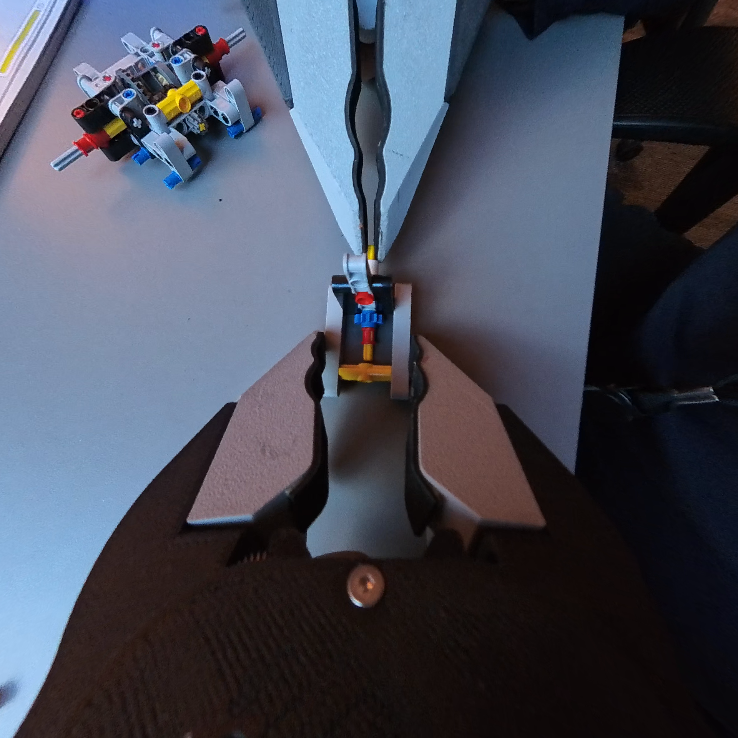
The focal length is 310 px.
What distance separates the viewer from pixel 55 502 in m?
0.138

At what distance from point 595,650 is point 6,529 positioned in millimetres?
214

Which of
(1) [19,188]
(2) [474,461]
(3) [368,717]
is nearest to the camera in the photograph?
(3) [368,717]

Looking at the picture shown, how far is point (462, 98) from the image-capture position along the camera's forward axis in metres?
0.189

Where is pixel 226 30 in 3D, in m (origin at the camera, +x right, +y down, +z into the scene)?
(-0.093, -0.222, 0.203)

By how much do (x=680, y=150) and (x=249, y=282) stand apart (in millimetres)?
1487

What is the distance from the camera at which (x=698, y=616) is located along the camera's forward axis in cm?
16.2

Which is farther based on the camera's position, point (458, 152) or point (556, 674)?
point (458, 152)

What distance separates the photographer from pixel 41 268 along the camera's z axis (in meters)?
0.164

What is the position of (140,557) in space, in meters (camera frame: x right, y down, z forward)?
(-0.042, 0.035, 0.057)

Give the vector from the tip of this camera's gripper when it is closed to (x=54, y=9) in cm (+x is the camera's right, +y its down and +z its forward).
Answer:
(-20.4, -21.8, 4.8)

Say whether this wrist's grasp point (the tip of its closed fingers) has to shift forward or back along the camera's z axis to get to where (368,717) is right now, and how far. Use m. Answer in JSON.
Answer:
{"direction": "back", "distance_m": 0.114}

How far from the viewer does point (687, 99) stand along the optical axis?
0.216 meters

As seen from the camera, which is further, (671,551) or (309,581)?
(671,551)

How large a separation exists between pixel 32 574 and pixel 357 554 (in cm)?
13.8

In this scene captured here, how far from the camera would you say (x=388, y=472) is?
141 mm

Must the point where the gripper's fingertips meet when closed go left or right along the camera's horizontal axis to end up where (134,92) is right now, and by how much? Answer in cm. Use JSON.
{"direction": "left", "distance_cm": 11.9}

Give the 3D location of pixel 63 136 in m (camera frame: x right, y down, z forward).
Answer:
(-0.182, -0.138, 0.184)

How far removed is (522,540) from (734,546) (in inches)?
6.62

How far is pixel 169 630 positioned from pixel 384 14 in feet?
0.568

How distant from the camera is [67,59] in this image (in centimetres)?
19.8

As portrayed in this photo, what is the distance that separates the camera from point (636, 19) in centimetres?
20.9

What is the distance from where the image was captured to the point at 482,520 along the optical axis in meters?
0.063

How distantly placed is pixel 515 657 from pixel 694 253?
38.3 centimetres

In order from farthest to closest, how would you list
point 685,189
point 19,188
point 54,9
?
1. point 685,189
2. point 54,9
3. point 19,188

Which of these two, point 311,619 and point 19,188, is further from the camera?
point 19,188

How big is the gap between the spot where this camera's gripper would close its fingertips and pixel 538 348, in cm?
8.4
